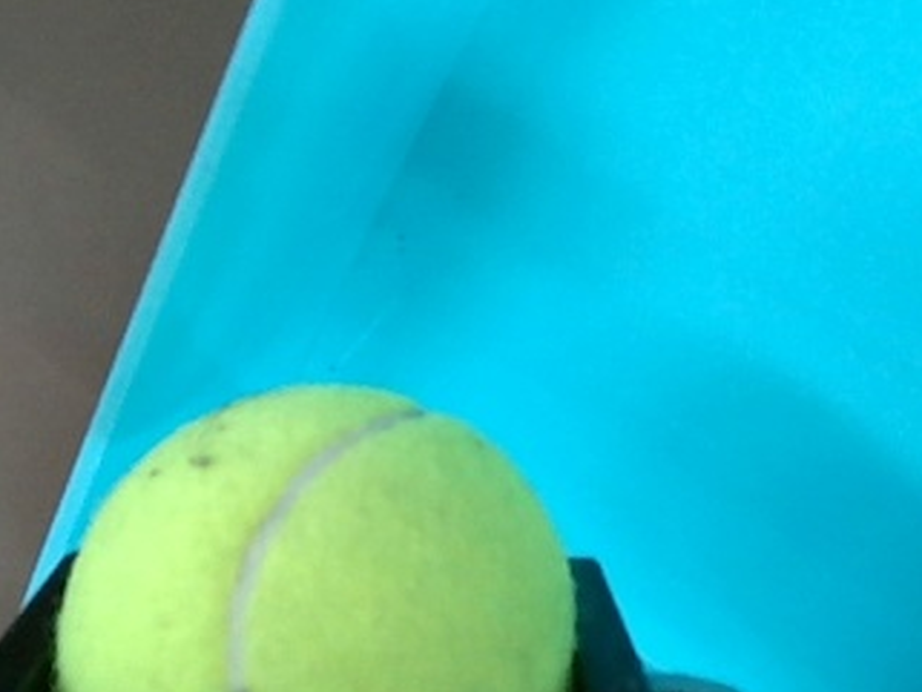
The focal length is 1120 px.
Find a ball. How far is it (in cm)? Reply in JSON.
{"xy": [314, 627], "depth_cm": 10.6}
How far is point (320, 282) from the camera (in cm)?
29.5
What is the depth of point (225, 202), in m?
0.20
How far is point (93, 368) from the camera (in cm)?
35.3
